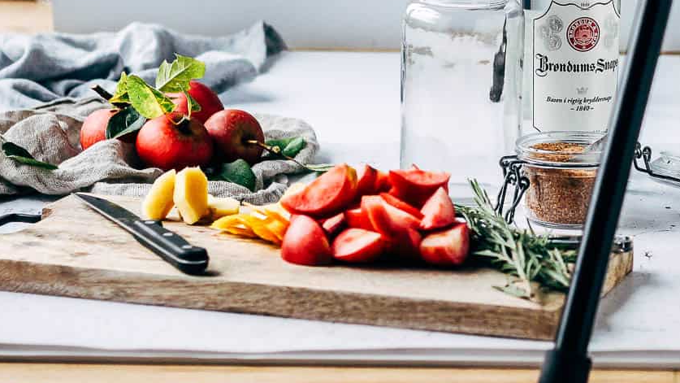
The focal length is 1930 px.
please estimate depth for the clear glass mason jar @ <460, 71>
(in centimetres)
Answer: 134.0 cm
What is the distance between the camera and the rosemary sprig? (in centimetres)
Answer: 111.5 cm
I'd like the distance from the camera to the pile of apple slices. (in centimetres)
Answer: 115.1 cm
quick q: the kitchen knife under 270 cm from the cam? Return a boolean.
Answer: True
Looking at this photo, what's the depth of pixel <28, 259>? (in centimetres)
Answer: 113.6 cm
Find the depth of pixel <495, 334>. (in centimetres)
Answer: 109.5 cm
